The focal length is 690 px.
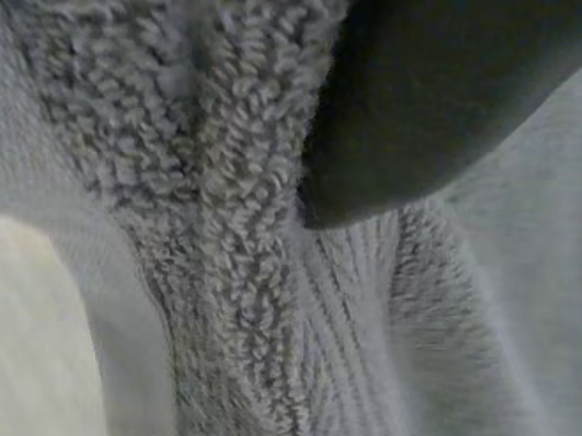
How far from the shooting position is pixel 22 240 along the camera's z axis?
1.769 ft

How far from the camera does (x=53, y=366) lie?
0.52 metres

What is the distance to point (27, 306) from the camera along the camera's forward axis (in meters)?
0.53

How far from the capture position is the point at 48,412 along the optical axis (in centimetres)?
51.3
